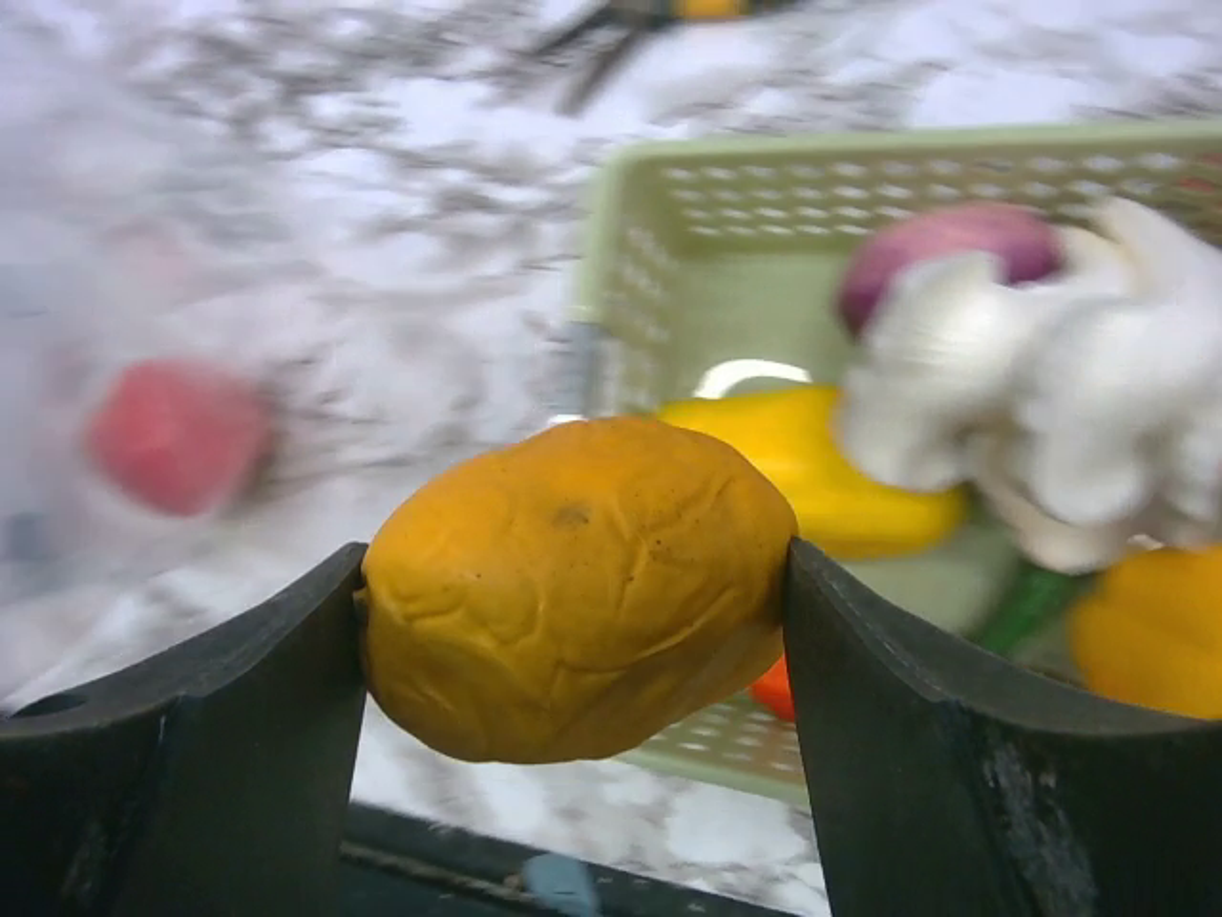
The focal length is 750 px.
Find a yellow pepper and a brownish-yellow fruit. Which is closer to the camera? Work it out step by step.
Yellow pepper: pixel (863, 520), depth ≈ 25.6 cm
Brownish-yellow fruit: pixel (575, 591), depth ≈ 11.1 cm
Comparison: 11.1 < 25.6
Closer to the camera: brownish-yellow fruit
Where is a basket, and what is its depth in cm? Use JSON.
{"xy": [718, 243], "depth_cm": 32.2}
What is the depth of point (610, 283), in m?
0.269
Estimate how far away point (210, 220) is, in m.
0.442
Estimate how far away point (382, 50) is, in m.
0.411
